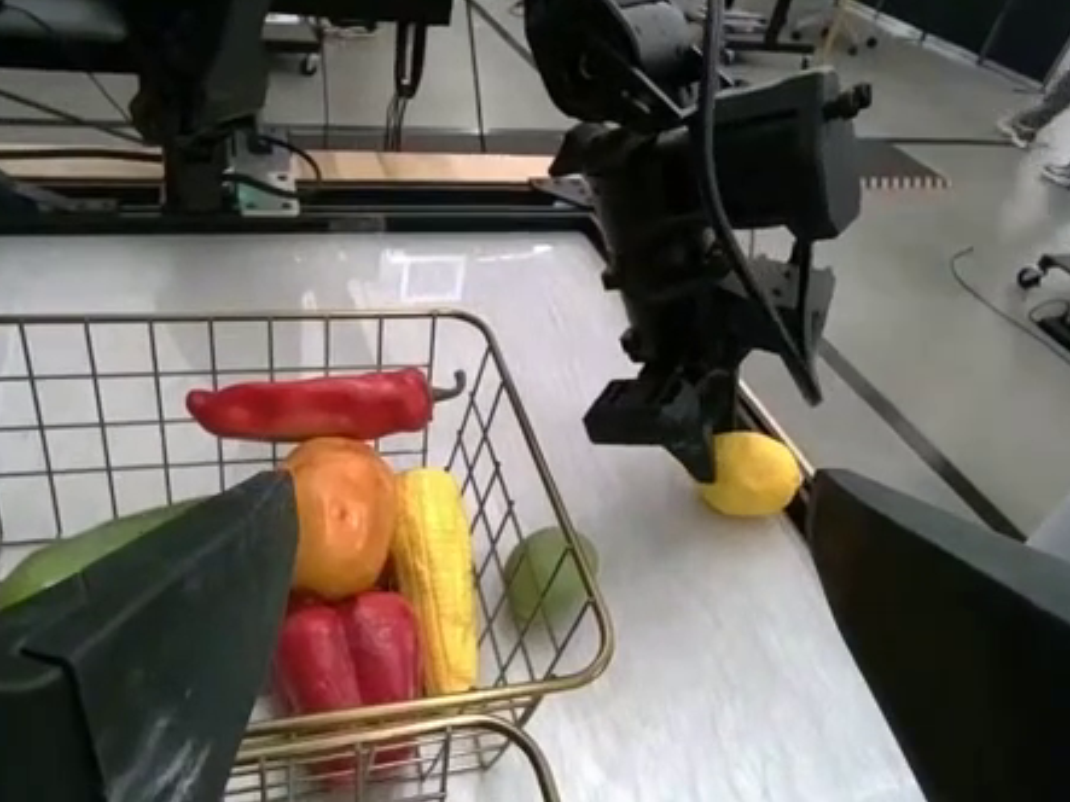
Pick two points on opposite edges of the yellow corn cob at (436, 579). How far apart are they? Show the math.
Actual size ≈ 3.8 cm
Endpoints: (398, 584), (474, 575)
Size in pixels = √((474 − 398)² + (584 − 575)²) = 77 px
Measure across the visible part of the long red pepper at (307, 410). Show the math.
Actual size ≈ 11.8 cm
Endpoints: (197, 421), (436, 399)
Size in pixels = √((436 − 197)² + (421 − 399)²) = 240 px
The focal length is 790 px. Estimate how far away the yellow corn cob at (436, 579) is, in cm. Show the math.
Distance = focal length × actual size / size in pixels = 790 × 3.8 / 77 = 39.0 cm
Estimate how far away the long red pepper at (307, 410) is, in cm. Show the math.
Distance = focal length × actual size / size in pixels = 790 × 11.8 / 240 = 38.8 cm
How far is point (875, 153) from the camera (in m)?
3.794
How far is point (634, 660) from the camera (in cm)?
40.9
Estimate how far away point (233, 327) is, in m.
0.576
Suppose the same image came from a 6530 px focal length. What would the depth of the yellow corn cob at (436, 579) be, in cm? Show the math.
Distance = focal length × actual size / size in pixels = 6530 × 3.8 / 77 = 322.3 cm
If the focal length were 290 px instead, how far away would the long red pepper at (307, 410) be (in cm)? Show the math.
Distance = focal length × actual size / size in pixels = 290 × 11.8 / 240 = 14.3 cm
